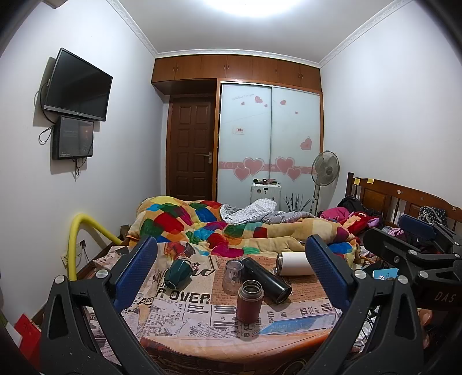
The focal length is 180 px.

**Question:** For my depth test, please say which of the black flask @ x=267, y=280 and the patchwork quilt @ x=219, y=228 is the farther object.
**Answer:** The patchwork quilt

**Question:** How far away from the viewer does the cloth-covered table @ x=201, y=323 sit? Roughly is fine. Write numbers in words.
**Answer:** Fourteen inches

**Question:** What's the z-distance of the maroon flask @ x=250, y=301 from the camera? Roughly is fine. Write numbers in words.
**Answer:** Thirteen inches

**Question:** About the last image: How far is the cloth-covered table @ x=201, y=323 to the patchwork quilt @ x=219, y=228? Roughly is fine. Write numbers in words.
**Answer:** Twenty-nine inches

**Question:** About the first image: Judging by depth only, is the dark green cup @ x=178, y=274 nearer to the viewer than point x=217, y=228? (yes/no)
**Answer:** Yes

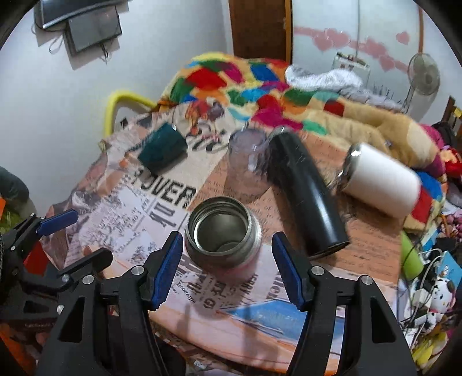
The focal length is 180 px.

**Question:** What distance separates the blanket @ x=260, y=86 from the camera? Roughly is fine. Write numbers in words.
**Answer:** Twenty-eight inches

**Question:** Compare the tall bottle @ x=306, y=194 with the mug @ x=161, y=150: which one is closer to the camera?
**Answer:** The tall bottle

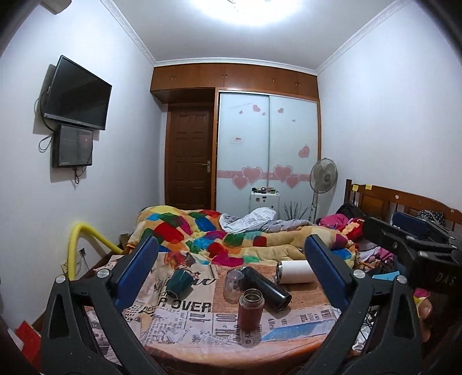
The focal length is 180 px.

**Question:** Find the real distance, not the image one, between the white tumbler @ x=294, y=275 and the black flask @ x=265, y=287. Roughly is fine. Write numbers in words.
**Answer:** Five inches

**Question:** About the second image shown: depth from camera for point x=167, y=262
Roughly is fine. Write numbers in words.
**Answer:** Three inches

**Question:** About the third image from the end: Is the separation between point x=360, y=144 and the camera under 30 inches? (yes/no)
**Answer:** No

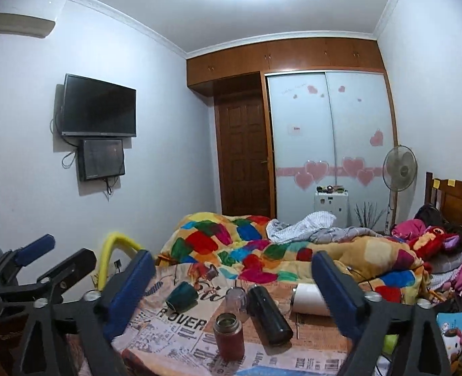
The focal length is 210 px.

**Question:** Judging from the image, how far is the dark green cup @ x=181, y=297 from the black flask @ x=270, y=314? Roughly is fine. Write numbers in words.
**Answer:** Ten inches

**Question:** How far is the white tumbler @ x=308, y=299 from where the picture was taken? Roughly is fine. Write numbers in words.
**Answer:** Seventeen inches

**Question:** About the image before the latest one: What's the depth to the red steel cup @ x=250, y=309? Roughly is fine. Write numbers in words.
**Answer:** Thirteen inches

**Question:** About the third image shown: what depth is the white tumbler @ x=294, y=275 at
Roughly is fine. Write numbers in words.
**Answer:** Twenty inches

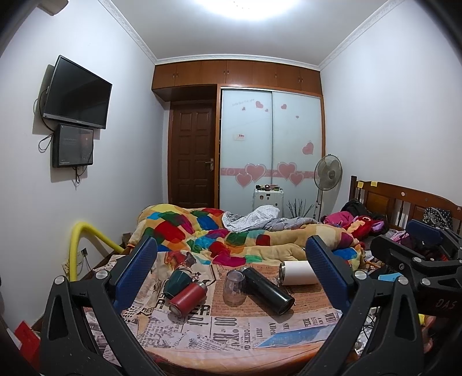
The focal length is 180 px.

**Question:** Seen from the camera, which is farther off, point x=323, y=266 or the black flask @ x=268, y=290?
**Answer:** The black flask @ x=268, y=290

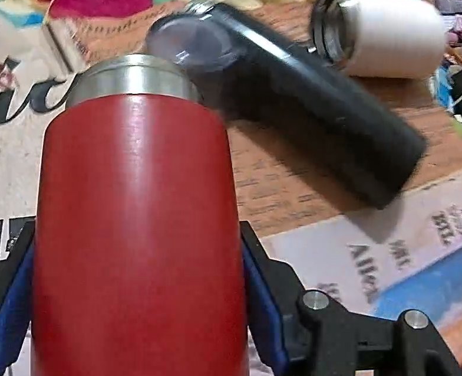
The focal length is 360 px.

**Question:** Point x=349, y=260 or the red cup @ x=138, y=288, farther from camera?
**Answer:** Point x=349, y=260

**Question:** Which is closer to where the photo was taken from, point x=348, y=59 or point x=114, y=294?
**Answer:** Point x=114, y=294

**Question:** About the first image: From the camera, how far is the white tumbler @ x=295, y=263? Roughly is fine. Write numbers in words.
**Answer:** Twenty inches

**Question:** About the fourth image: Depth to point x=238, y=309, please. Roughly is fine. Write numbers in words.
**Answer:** Nineteen inches

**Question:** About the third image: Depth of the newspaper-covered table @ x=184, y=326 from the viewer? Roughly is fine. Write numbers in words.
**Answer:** Fourteen inches

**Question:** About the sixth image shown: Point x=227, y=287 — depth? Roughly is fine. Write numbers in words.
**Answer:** Three inches

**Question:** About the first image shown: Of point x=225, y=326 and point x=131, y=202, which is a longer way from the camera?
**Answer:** Point x=131, y=202

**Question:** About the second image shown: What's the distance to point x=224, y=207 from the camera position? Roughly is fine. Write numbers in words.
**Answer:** Five inches

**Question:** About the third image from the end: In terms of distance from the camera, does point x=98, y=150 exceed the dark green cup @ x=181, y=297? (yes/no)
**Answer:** Yes

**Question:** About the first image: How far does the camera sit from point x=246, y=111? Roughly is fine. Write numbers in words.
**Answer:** Ninety inches

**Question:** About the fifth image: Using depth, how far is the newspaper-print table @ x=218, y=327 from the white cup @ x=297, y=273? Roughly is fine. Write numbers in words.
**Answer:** Eleven inches

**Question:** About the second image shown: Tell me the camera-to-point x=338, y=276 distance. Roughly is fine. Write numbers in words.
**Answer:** Seven inches

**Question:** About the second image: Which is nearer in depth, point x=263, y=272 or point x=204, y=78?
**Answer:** Point x=263, y=272

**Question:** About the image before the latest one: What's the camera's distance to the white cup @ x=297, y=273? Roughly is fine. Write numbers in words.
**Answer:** Nineteen inches

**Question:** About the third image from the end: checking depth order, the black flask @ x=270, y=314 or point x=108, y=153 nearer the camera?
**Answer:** The black flask @ x=270, y=314

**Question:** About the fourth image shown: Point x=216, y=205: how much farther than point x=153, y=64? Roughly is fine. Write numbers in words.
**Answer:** Sixty inches

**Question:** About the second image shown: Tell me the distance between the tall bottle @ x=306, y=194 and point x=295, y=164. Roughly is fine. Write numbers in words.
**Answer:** Two inches

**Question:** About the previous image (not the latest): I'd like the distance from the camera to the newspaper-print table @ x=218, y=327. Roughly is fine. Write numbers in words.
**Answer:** Fourteen inches

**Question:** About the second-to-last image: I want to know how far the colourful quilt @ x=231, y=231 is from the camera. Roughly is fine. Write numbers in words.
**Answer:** Forty-four inches

